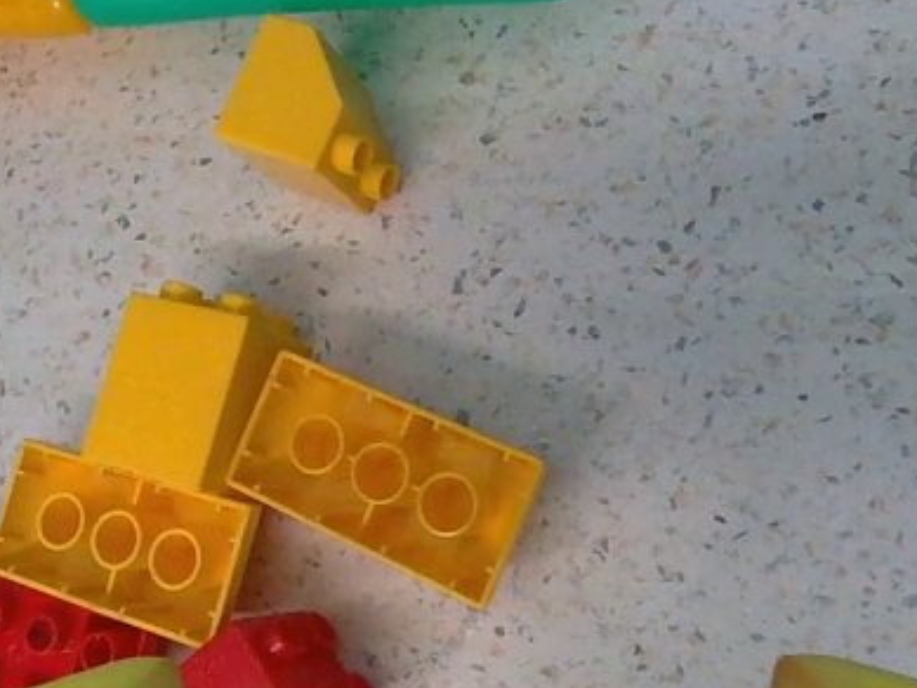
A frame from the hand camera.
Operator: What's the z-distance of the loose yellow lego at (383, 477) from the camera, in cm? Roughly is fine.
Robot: 19 centimetres
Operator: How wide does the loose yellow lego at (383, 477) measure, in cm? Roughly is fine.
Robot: 3 centimetres
